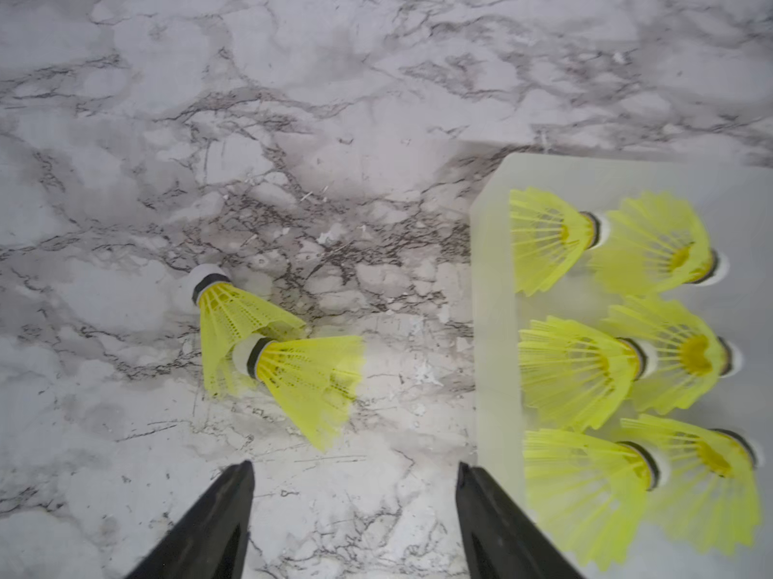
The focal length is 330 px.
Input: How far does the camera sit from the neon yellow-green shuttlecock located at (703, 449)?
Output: approximately 19.7 cm
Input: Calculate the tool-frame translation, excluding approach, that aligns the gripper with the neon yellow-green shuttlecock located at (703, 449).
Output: right: 21.3 cm / down: 7.9 cm
